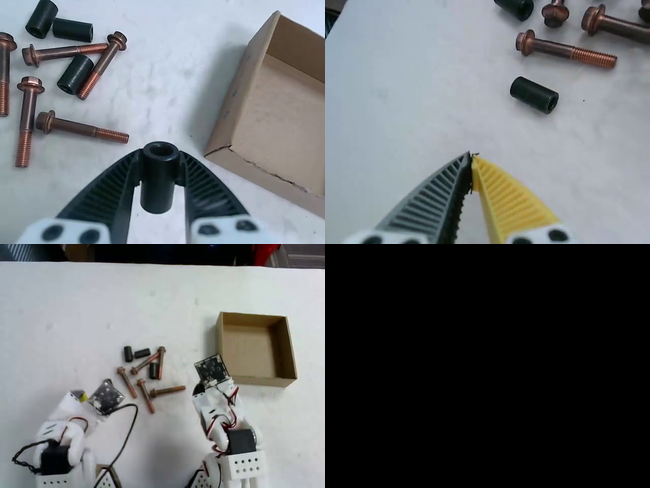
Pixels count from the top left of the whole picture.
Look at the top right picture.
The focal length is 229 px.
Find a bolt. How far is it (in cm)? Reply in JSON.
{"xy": [564, 49], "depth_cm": 17.8}
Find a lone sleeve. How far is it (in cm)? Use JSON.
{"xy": [534, 95], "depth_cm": 17.7}
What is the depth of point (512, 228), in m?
0.083
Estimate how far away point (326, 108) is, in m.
0.450
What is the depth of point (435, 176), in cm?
11.0
